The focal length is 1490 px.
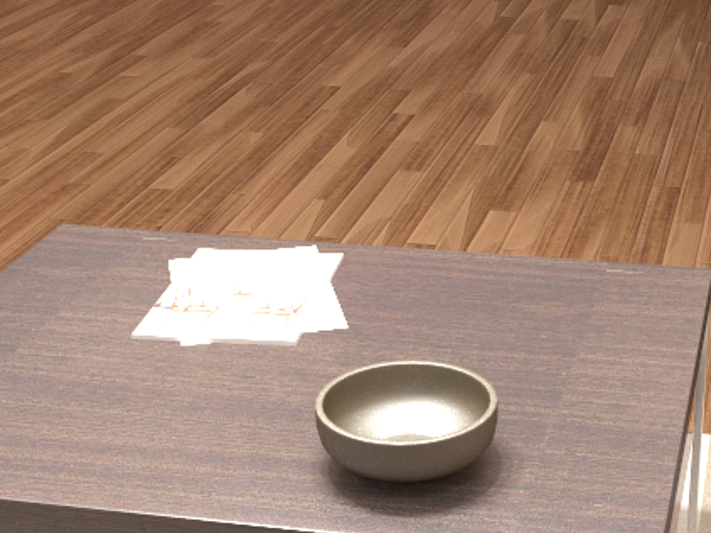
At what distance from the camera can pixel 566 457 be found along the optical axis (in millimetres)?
1802

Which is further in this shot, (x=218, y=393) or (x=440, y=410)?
(x=218, y=393)

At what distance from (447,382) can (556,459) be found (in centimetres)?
18

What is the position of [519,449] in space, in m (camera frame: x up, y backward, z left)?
(-0.23, -1.83, -0.20)

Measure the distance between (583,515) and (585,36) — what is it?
14.9 ft

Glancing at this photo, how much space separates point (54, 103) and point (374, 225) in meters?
1.69

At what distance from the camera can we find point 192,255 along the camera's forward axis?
8.11 ft

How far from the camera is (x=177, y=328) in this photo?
2196 millimetres

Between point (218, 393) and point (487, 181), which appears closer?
point (218, 393)

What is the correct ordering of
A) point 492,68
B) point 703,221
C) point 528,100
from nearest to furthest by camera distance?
point 703,221 → point 528,100 → point 492,68

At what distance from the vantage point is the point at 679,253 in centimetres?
386

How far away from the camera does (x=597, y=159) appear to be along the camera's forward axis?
460cm

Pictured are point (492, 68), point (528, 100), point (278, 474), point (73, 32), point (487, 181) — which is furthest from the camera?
point (73, 32)

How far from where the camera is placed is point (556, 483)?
5.73 feet

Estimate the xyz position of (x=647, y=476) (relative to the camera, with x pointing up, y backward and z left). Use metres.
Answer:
(-0.25, -1.75, -0.35)

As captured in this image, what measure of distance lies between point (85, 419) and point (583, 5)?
16.1ft

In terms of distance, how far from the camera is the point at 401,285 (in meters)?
2.32

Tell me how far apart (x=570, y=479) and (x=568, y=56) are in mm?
4149

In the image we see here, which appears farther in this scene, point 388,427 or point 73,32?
point 73,32

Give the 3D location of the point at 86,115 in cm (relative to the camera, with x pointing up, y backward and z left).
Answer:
(50, -522, 90)

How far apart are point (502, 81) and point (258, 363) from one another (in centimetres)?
350

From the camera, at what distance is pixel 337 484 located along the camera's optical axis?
1772 mm

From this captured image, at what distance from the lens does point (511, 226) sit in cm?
409
